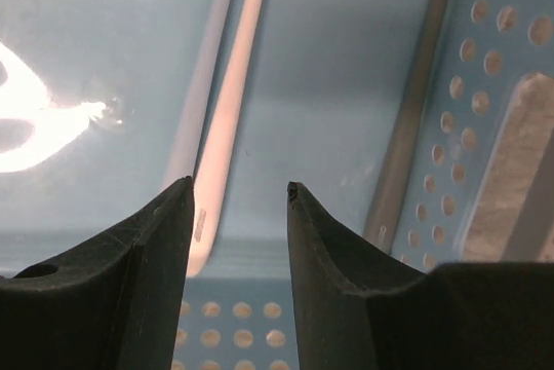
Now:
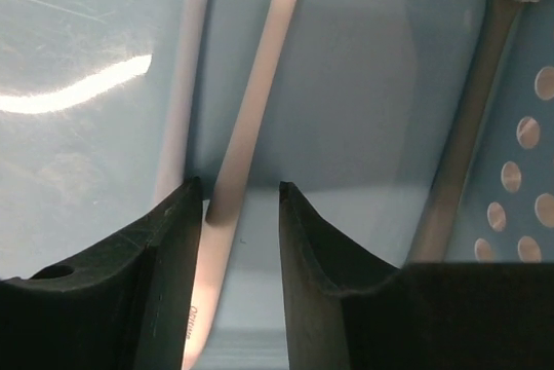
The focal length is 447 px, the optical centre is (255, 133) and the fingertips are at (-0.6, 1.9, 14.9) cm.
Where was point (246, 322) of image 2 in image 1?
[251, 231]
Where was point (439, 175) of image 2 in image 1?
[404, 100]
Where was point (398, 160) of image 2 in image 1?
[373, 85]
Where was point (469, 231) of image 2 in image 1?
[428, 143]
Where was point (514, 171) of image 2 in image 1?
[458, 82]
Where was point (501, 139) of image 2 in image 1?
[449, 63]
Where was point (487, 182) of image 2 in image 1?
[441, 96]
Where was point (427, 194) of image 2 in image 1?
[396, 115]
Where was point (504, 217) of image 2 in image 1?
[451, 119]
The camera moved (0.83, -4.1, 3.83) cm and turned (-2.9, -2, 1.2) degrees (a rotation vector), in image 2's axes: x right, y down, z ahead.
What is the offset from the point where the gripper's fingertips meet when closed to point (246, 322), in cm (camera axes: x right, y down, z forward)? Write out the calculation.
In image 1: (251, 231)
Lens distortion: small
Corrected for the turn = (251, 231) rotated by (2.9, 2, -1.2) degrees = (268, 207)
Disparity in y = 207 - 322 = -115 px
Pixels from centre = 207 - 133 = 74 px
Depth = (focal length * move down - pixels from centre * move ahead) / disparity = (447 * (-4.1) - 74 * 3.83) / (-115) = (-1832.7 - 283.42) / (-115) = -2116.12 / (-115) = 18.4 cm
Right of the camera = (x - centre x) * depth / focal length = (246 - 255) * 18.4 / 447 = -0.4 cm
Down from the camera = (y - centre y) * depth / focal length = (322 - 133) * 18.4 / 447 = 7.8 cm
From the fingertips = (right, down, depth) - fingertips = (-0.4, 7.8, 18.4) - (-0.6, 1.9, 14.9) = (0.2, 5.9, 3.5) cm
Between the fingers? no
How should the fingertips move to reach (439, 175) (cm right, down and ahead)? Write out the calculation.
In image 1: (404, 100)
Lens distortion: small
Corrected for the turn = (404, 100) rotated by (2.9, 2, -1.2) degrees = (421, 73)
Disparity in y = 73 - 175 = -102 px
Pixels from centre = 73 - 133 = -60 px
Depth = (focal length * move down - pixels from centre * move ahead) / disparity = (447 * (-4.1) - (-60) * 3.83) / (-102) = (-1832.7 - (-229.8)) / (-102) = -1602.9 / (-102) = 15.7 cm
Right of the camera = (x - centre x) * depth / focal length = (439 - 255) * 15.7 / 447 = 6.5 cm
Down from the camera = (y - centre y) * depth / focal length = (175 - 133) * 15.7 / 447 = 1.5 cm
From the fingertips = (right, down, depth) - fingertips = (6.5, 1.5, 15.7) - (-0.6, 1.9, 14.9) = (7.1, -0.4, 0.8) cm
Between the fingers? no
